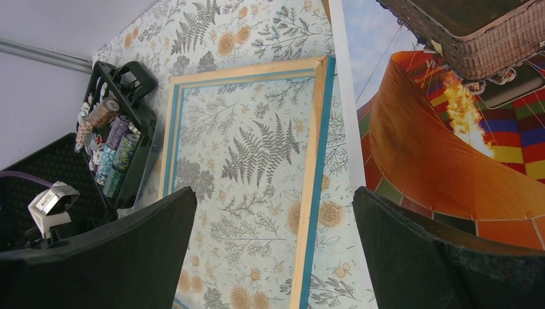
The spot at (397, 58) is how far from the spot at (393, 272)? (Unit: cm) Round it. 26 cm
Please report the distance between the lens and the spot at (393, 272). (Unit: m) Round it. 0.10 m
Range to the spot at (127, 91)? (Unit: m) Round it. 0.60 m
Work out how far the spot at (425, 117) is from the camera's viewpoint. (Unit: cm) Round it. 27 cm
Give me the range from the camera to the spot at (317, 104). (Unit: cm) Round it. 33 cm
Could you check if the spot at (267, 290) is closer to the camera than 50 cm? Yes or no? Yes
